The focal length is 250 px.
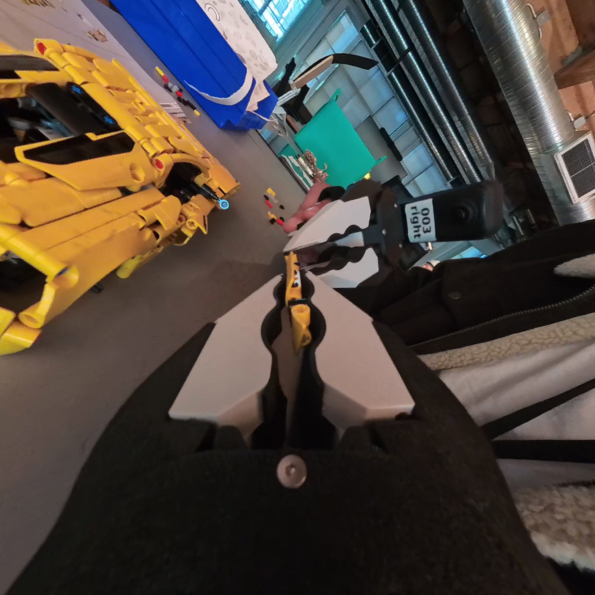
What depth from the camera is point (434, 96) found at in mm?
4665

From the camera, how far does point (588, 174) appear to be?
2.782 m

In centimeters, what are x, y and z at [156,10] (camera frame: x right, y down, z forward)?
(-21.7, -44.4, 38.6)

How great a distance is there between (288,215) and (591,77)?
409.8 centimetres

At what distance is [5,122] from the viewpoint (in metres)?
0.110

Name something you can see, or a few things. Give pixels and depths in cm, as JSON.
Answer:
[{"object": "small yellow lego sub-assembly", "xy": [297, 319], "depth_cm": 9.7}, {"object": "large yellow lego car", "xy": [96, 180], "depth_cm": 11.2}, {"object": "blue bin", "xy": [199, 58], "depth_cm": 40.9}]

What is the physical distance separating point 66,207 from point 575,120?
4.976 m

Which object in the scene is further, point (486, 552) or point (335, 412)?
point (335, 412)

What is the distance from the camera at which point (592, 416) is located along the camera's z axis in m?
0.200

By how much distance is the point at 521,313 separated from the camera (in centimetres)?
27.6

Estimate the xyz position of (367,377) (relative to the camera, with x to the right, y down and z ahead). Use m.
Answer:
(0.021, 0.024, 0.074)

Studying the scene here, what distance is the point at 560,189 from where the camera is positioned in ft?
9.868

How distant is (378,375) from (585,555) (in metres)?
0.188

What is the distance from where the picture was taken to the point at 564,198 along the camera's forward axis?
3036 mm

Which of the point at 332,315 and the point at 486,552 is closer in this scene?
the point at 486,552

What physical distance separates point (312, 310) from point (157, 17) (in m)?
0.573

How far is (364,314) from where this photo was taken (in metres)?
0.099

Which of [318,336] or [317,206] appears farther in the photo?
[317,206]
